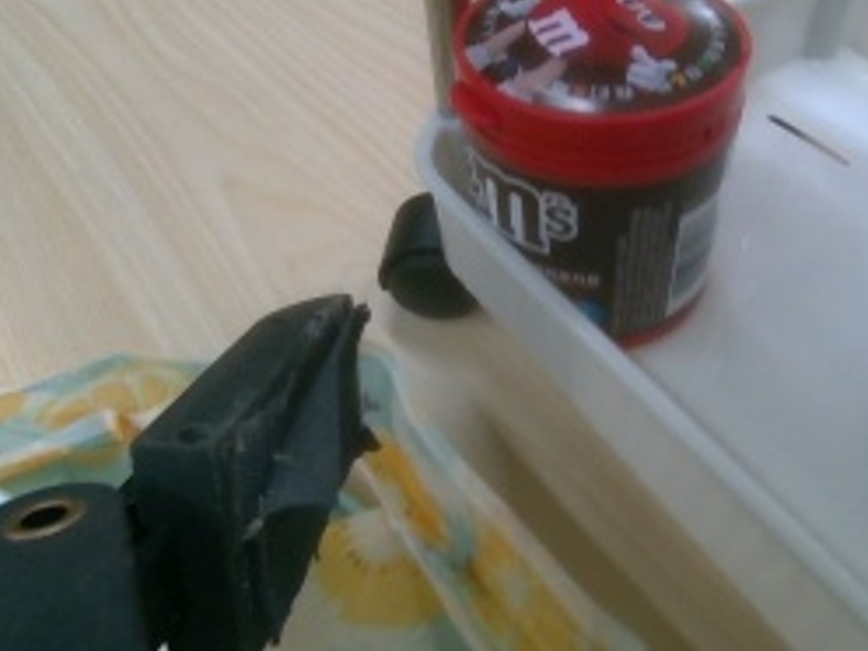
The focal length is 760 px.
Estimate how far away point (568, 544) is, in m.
0.205
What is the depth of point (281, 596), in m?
0.072
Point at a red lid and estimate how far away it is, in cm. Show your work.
Pixel: (600, 50)
Opposite edges: (461, 67), (741, 83)
Size in pixels = √((741 - 461)² + (83 - 67)²) = 280 px
Real size ≈ 5.7 cm
Distance from the camera = focal length × real size / size in pixels = 760 × 5.7 / 280 = 15.5 cm
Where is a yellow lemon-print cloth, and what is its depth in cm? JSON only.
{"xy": [442, 617], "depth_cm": 16.9}
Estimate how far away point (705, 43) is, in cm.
16.0
